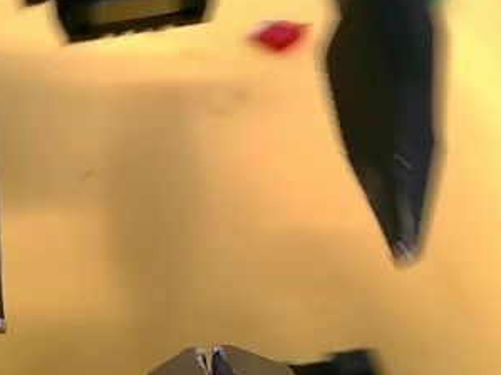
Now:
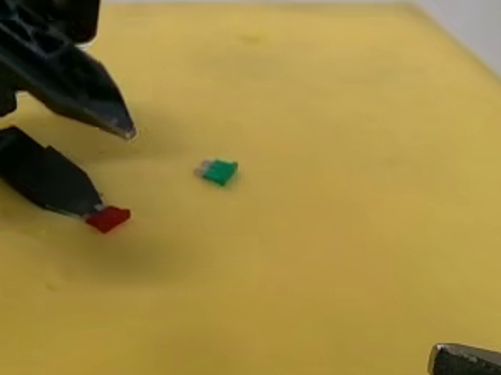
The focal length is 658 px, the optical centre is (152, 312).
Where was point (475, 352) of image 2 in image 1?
on the gripper
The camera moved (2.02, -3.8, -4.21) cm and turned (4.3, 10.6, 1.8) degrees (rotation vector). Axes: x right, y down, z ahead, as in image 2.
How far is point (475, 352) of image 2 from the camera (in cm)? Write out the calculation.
Match in image 1: it moves with the camera, so can't triangulate
Estimated depth ≈ 9.8 cm
